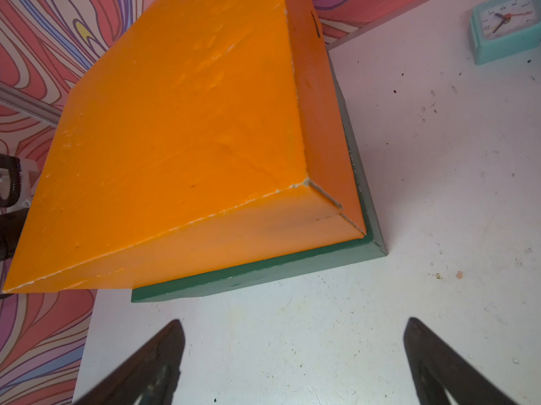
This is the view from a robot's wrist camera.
If I poke the left side of the teal clock at pixel (508, 26), as seen in the image, does it move closer to the dark green shoebox at pixel (355, 250)?
Answer:
no
Which would a vertical shutter slit moving right-to-left across the frame expose first, the dark green shoebox at pixel (355, 250) or the teal clock at pixel (508, 26)?
Answer:
the teal clock
